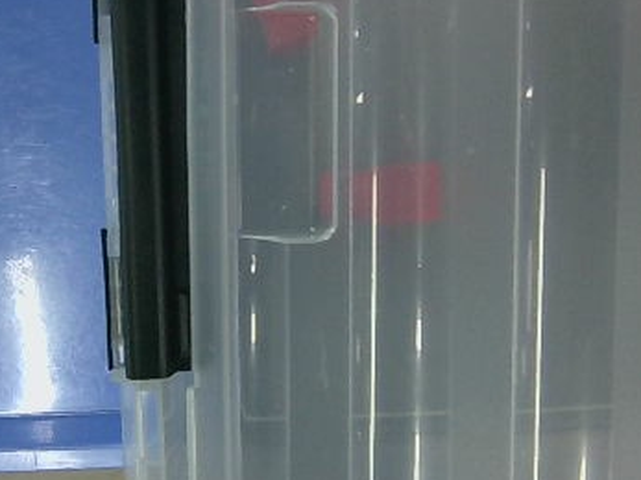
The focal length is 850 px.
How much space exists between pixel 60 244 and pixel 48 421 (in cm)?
10.1

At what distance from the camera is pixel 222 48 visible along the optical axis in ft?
0.984

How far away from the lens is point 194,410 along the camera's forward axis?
312 mm

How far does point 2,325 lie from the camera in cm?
46.3

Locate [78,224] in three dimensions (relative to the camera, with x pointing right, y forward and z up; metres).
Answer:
(-0.134, 0.464, 0.009)

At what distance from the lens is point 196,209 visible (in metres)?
0.306

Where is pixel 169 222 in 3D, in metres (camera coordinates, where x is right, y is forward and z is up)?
(-0.054, 0.303, 0.006)

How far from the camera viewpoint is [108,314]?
0.314 meters

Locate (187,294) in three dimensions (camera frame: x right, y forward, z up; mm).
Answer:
(-48, 307, -20)

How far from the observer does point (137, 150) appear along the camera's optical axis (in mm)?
298

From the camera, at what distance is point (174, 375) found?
0.308 metres

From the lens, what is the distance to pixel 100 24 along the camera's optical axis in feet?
0.995

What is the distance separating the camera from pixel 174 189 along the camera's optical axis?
0.303m

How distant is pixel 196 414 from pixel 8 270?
202mm
